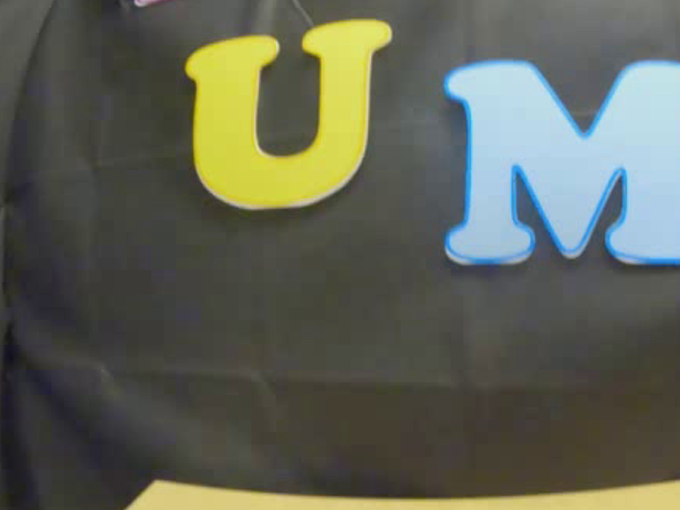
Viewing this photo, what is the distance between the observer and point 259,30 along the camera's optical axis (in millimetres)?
760

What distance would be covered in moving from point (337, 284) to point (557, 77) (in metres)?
0.464

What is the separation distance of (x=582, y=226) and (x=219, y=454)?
71.1 cm

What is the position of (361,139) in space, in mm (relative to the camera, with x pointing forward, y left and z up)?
(710, -23, 191)

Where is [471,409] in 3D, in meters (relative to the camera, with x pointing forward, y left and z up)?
(0.661, -0.183, -0.253)

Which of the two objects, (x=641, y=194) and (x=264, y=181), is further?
(x=264, y=181)

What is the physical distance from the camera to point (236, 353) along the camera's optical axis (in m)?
0.753

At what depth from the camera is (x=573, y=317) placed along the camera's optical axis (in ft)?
2.009

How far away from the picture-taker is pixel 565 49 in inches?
24.38

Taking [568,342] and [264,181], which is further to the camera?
[264,181]

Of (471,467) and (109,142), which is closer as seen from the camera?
(471,467)

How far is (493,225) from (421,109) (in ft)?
0.707

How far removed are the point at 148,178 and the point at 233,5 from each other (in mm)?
367

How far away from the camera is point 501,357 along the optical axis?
64.5cm

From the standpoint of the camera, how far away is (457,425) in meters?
0.668

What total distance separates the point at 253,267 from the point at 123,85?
1.633 feet

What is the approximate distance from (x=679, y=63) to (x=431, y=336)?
59.5 centimetres

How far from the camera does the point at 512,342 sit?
0.640m

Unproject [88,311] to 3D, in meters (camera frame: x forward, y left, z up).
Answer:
(0.816, 0.470, -0.094)

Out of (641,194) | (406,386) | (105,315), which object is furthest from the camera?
(105,315)

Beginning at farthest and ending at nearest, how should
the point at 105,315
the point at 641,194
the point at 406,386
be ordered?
the point at 105,315 → the point at 406,386 → the point at 641,194

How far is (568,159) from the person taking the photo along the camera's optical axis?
0.603 metres

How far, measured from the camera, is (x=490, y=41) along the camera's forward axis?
65.2 centimetres
